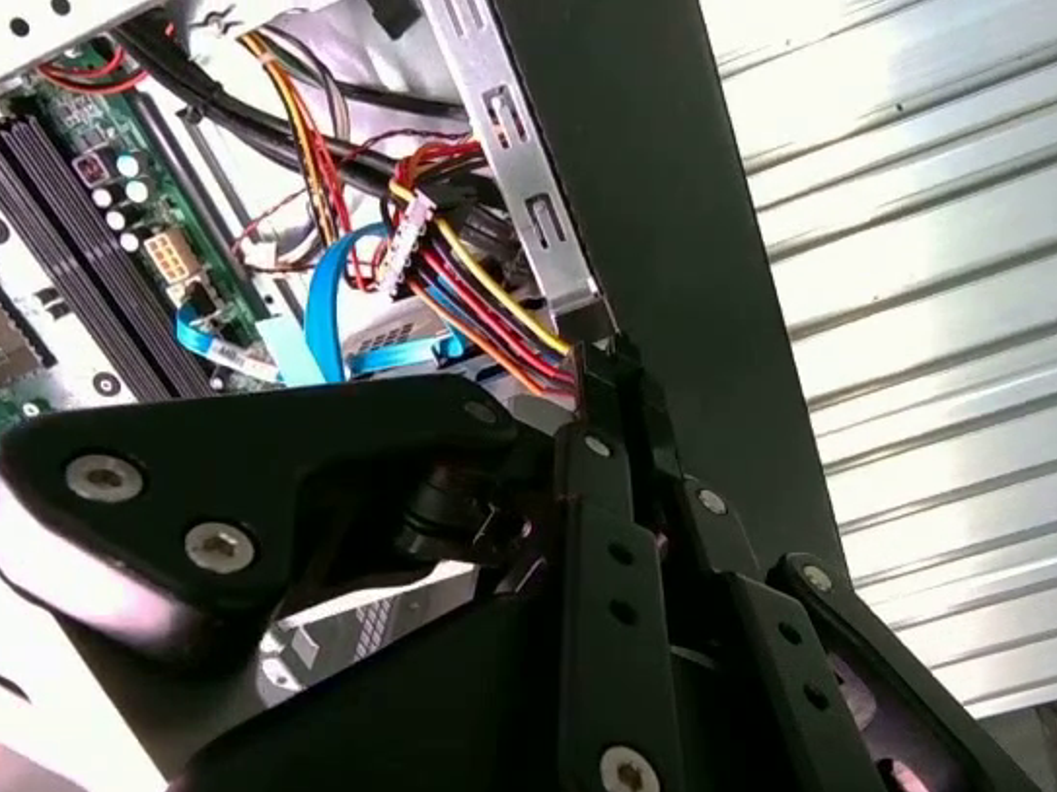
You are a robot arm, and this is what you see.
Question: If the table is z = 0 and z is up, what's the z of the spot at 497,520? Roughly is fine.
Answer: roughly 248 millimetres

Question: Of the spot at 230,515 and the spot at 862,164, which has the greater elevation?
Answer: the spot at 230,515

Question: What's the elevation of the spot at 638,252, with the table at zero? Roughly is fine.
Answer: roughly 177 millimetres

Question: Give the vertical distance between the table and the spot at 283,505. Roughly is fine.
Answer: roughly 275 millimetres

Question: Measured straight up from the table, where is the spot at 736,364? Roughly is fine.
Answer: roughly 177 millimetres

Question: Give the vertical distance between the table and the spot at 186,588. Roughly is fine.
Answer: roughly 290 millimetres

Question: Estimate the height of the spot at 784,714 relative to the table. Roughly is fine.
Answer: roughly 287 millimetres

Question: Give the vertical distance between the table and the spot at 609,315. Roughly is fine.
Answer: roughly 176 millimetres

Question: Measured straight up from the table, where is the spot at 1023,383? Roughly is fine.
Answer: roughly 0 millimetres

